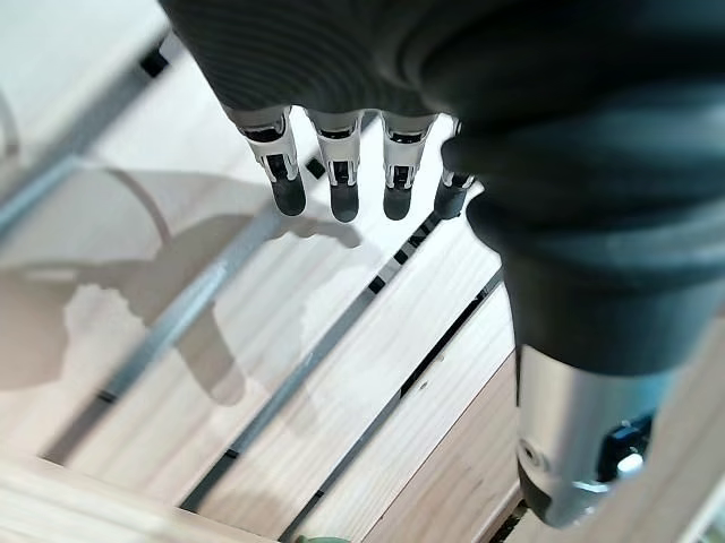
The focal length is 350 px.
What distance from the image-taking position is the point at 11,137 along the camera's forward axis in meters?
0.136

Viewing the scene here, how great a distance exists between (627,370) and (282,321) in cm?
17.6

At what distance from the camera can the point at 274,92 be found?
0.265ft

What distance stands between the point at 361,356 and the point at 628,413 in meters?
0.180

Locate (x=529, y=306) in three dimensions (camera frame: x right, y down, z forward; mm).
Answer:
(29, 2, 65)

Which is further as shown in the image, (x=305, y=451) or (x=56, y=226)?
(x=305, y=451)

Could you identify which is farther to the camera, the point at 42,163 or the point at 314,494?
the point at 314,494

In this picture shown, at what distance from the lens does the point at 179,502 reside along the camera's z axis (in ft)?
0.702

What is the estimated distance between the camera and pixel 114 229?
0.161 metres

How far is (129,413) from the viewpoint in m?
0.191

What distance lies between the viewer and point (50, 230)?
5.91 inches

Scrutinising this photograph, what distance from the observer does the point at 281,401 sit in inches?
8.78

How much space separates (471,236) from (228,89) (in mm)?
193

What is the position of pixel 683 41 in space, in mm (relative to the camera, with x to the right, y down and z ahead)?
(34, -27, 38)

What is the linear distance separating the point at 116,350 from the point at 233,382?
0.061 m

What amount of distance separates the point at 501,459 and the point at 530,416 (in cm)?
22.2

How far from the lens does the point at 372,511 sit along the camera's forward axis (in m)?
0.273

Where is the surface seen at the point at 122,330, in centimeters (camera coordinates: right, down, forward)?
(-12.3, 1.9, 17.7)

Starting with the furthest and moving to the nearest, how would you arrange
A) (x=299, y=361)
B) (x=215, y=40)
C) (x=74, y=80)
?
(x=299, y=361), (x=74, y=80), (x=215, y=40)

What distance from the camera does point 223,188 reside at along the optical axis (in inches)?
6.90

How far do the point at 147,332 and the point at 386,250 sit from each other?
0.139 metres

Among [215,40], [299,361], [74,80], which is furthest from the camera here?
[299,361]
